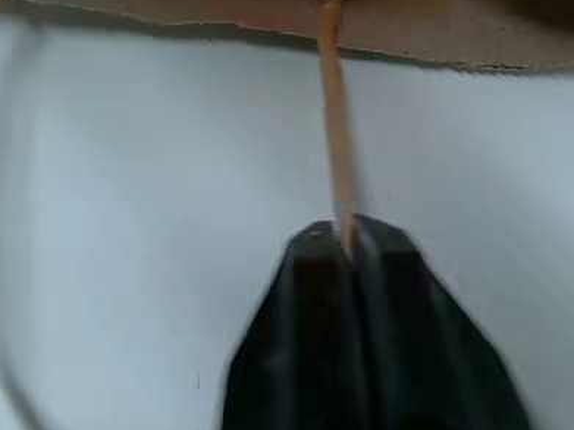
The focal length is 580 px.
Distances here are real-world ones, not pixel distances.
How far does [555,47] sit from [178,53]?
8.1 cm

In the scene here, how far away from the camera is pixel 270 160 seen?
116 mm

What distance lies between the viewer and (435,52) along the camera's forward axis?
0.118 metres

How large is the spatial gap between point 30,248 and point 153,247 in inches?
0.91

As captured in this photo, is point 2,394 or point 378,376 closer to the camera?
point 378,376

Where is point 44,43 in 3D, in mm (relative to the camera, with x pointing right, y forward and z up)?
(-55, 129, 39)

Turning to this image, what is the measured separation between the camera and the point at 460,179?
113 mm

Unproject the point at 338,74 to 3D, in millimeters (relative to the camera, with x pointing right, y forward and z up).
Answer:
(10, 117, 29)

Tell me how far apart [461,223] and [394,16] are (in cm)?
4.7

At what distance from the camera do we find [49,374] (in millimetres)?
97

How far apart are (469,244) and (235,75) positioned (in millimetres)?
59

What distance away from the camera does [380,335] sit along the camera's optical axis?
0.070 meters

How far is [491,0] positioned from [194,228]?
79 mm

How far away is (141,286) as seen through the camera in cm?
10.3

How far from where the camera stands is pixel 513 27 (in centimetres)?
12.0

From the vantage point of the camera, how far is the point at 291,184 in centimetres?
11.4

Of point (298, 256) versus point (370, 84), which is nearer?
point (298, 256)

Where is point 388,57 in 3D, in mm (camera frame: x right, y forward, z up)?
(21, 119, 33)

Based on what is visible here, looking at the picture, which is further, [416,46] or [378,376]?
[416,46]

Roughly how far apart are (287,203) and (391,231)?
31 millimetres

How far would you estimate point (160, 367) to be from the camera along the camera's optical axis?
0.315 ft
